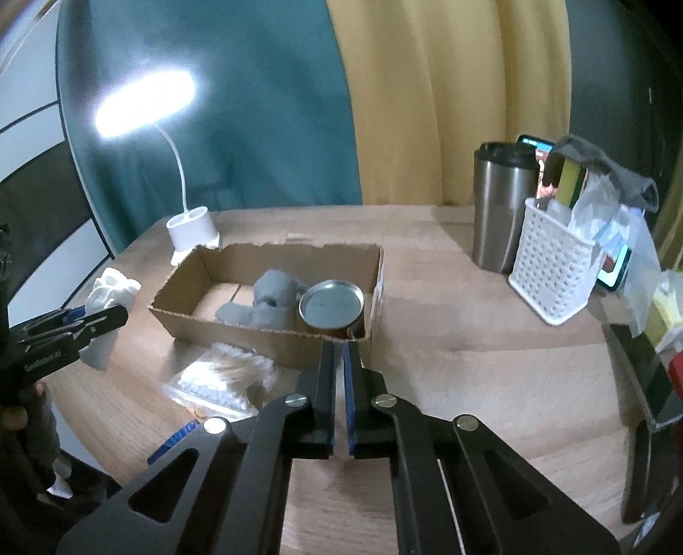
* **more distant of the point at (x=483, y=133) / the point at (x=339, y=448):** the point at (x=483, y=133)
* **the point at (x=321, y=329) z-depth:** 20.1 cm
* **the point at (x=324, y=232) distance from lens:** 45.3 cm
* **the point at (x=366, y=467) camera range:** 16.5 cm
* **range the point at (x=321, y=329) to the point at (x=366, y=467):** 11.8 cm
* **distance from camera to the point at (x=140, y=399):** 21.8 cm
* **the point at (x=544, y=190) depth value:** 22.4 cm
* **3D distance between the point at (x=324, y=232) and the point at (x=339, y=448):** 34.9 cm
